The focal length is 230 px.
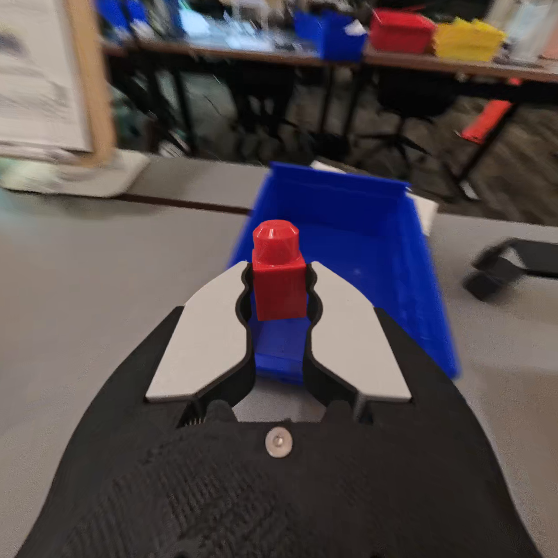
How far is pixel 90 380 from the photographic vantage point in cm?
26.1

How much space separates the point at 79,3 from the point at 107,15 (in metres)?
1.66

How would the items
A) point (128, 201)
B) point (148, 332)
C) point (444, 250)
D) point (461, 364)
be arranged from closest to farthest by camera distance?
point (148, 332), point (461, 364), point (128, 201), point (444, 250)

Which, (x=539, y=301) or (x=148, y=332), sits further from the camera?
(x=539, y=301)

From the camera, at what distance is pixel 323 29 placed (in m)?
1.06

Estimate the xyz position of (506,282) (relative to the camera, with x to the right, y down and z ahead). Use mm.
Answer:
(394, 6, 407)

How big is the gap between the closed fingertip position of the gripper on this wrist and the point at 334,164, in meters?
0.55

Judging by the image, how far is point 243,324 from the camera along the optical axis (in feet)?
0.29

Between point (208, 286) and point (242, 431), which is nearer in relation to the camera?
point (242, 431)

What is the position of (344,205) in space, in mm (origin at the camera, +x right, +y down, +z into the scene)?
(110, -124, 391)

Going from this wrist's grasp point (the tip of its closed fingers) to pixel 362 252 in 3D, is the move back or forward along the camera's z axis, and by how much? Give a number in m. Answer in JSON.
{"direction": "forward", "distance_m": 0.254}

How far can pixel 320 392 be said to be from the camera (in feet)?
0.24

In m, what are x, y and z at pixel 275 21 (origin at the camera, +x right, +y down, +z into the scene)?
(-0.022, -1.592, 1.448)

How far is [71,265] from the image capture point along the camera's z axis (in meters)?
0.35

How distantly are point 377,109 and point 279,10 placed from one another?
1919 mm

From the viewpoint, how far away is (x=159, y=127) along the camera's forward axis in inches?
69.30

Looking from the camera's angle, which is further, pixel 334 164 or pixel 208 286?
pixel 334 164

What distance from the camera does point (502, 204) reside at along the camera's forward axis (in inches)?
70.62

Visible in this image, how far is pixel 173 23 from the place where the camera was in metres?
1.15

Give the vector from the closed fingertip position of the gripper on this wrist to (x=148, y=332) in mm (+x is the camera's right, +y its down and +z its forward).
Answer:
(-166, 76, 153)

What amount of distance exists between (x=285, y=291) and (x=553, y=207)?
2.77 meters

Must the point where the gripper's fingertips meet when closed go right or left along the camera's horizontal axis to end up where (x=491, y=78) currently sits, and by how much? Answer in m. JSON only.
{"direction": "right", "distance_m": 1.149}

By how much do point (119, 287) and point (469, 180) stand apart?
8.563 feet

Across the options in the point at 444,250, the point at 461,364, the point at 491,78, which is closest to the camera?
the point at 461,364

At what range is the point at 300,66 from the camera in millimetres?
1246

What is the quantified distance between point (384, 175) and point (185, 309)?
7.319ft

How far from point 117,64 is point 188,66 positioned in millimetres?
486
